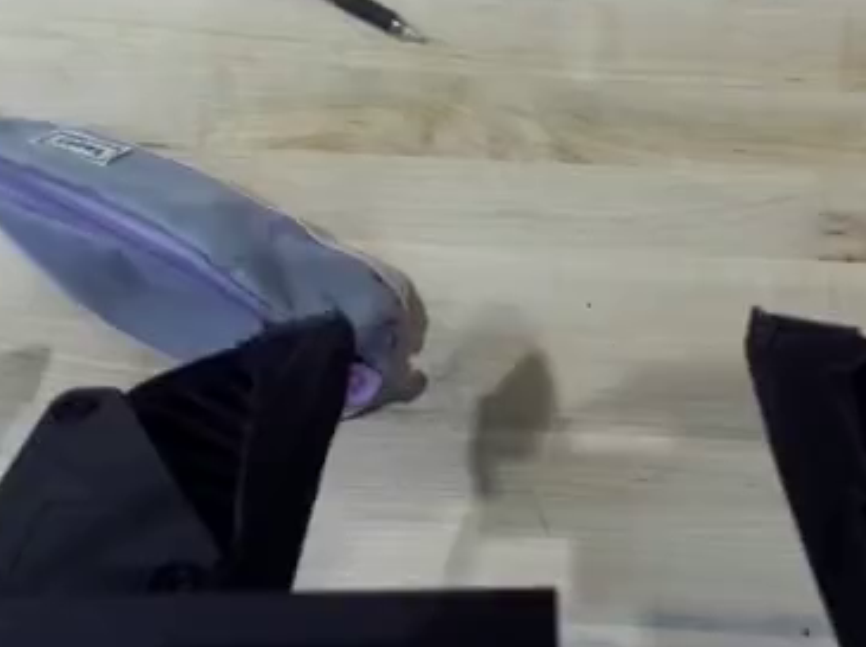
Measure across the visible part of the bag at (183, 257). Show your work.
Real size: about 8.4 cm
Opposite edges: (142, 341), (222, 180)
Size in the image = sqrt((222 - 142)^2 + (341 - 180)^2) = 180 px
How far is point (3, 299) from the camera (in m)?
0.442
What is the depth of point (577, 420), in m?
0.424
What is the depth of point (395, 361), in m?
0.430
